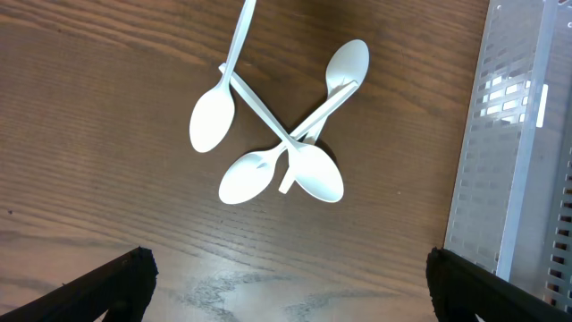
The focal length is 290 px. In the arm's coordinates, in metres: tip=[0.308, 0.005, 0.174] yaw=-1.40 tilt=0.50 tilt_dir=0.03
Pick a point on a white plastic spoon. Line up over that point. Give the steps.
White plastic spoon: pixel (247, 179)
Where the gripper would land: (271, 204)
Gap right in the image ≈ -0.023 m
Gap up in the image ≈ 0.023 m
Image right, in the arm's axes = (cos(yaw), sin(yaw)) = (cos(-1.40), sin(-1.40)) = (0.170, -0.985)
Image up, in the arm's axes = (-sin(yaw), cos(yaw)) = (0.985, 0.170)
Move = gap right · image right + gap up · image up = -0.023 · (0.170, -0.985) + 0.023 · (0.985, 0.170) = (0.019, 0.027) m
Target = tip + move = (0.308, 0.005) + (0.019, 0.027) = (0.327, 0.032) m
Length of the move = √(0.019² + 0.027²) = 0.033 m
Lined up before the move (within 0.02 m)? 0.033 ≥ 0.02, so no
